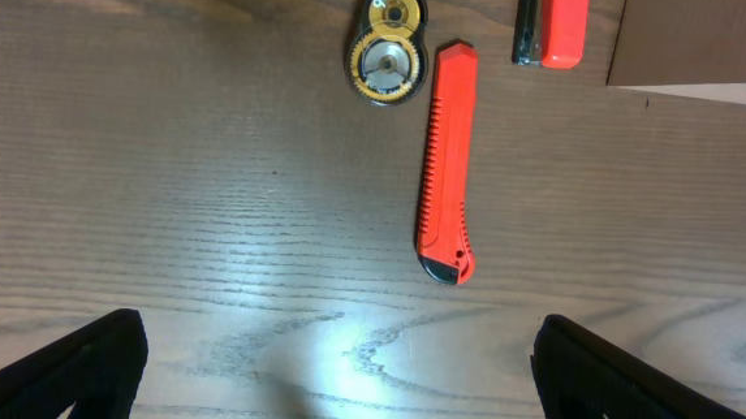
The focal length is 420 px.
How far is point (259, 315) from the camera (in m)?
0.28
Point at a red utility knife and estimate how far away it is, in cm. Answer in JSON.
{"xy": [443, 247], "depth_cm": 26.6}
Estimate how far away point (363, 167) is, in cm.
26.5
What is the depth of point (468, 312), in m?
0.30
